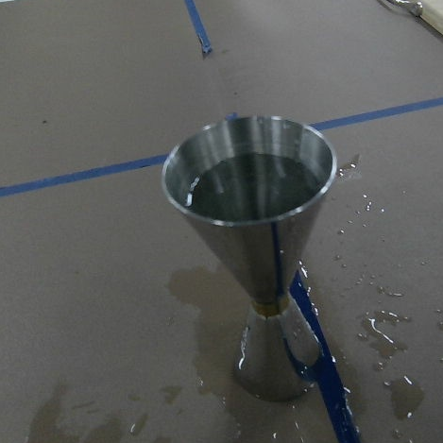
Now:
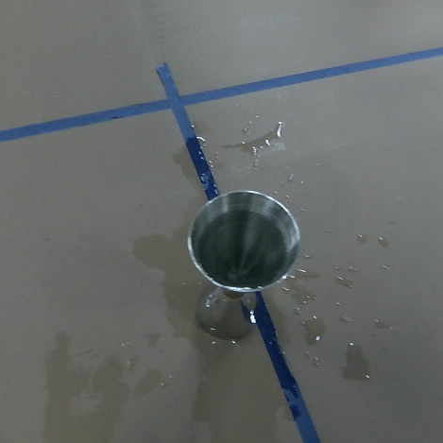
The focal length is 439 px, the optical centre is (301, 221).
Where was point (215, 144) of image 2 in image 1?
hidden
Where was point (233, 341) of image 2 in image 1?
[281, 404]
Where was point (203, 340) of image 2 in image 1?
[239, 400]
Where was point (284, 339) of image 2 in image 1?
[359, 407]
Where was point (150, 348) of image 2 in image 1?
[166, 406]
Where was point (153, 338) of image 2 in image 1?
[172, 393]
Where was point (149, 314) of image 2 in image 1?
[173, 360]
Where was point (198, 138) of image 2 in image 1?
hidden
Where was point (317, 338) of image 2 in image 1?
[412, 410]
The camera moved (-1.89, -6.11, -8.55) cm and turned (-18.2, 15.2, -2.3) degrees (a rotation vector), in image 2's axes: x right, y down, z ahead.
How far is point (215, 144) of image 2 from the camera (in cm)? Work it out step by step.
Same point in image 1: hidden, so can't triangulate
Depth by eye ~ 34.4 cm
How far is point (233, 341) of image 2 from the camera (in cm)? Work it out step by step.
Same point in image 1: (281, 404)
Lens distortion: small
Corrected for the turn = (281, 404) rotated by (18.2, -15.2, 2.3) degrees = (161, 256)
Disparity in y = 256 - 341 = -85 px
Pixels from centre = 256 - 221 = 35 px
Depth = (focal length * move down - pixels from centre * move ahead) / disparity = (439 * (-6.11) - 35 * (-8.55)) / (-85) = (-2682.29 - (-299.25)) / (-85) = -2383.04 / (-85) = 28.0 cm
